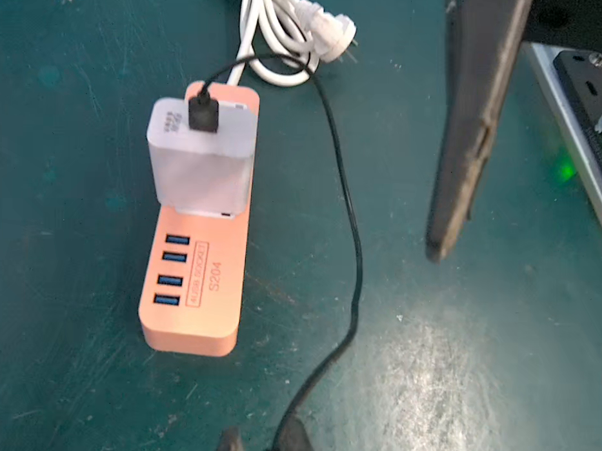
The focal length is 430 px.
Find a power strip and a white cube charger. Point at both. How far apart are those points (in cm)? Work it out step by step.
Power strip: pixel (195, 271), depth ≈ 21.9 cm
White cube charger: pixel (203, 163), depth ≈ 20.5 cm
Offset in the image plane ≈ 5.0 cm
Depth offset = 21.9 - 20.5 = 1.4 cm
Straight-line distance = √(offset in the image plane² + depth offset²) = √(5.0² + 1.4²) = 5.2 cm
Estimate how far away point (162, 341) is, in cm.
21.5
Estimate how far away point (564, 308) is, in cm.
26.5
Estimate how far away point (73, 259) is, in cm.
24.2
